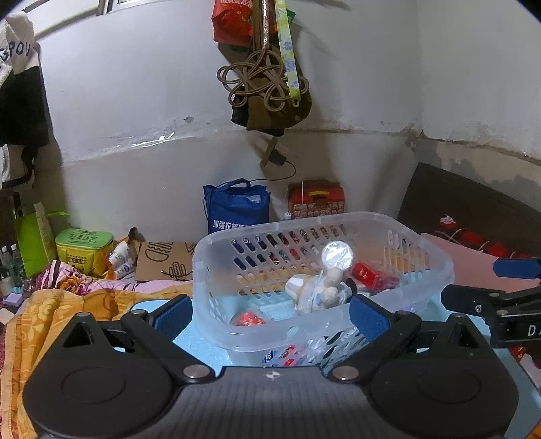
Depth estimate for the small plush toy at pixel [329, 286], please. I need it in mm. Answer in a sentence. The small plush toy at pixel [329, 286] appears at a camera distance of 278 millimeters.
Depth estimate for point [302, 226], please. I need it in mm. Answer in a sentence. Point [302, 226] appears at a camera distance of 361 millimeters.
Depth estimate for point [260, 221], please. I need it in mm. Answer in a sentence. Point [260, 221] appears at a camera distance of 997 millimeters.
Depth estimate for point [422, 294], please. I need it in mm. Answer in a sentence. Point [422, 294] appears at a camera distance of 213 millimeters.
Depth estimate for point [434, 151], please. I need it in mm. Answer in a sentence. Point [434, 151] appears at a camera distance of 1086 millimeters.
Depth estimate for point [412, 275], please. I need it in mm. Answer in a sentence. Point [412, 275] appears at a camera distance of 310 millimeters.
